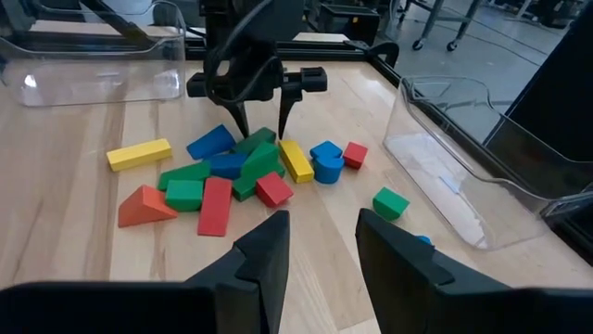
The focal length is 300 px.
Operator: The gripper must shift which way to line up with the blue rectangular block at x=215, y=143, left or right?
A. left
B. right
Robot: A
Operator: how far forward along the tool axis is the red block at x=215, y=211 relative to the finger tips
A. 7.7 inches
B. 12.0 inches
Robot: A
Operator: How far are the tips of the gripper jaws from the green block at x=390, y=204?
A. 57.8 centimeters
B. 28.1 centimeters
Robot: B
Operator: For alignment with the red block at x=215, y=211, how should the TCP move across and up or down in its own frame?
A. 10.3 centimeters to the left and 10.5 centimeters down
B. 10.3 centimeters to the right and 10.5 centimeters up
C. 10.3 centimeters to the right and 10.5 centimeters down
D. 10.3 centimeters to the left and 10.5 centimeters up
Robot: A
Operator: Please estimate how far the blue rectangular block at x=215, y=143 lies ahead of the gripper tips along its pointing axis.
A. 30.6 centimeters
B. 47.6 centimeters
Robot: A
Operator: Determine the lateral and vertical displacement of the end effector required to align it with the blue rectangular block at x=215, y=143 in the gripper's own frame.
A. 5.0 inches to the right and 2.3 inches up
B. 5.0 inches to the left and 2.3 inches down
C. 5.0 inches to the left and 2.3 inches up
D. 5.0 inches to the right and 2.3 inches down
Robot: B
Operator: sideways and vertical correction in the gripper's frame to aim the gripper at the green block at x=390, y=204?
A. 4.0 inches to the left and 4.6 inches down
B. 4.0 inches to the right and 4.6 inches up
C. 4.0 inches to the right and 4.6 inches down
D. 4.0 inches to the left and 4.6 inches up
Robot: C
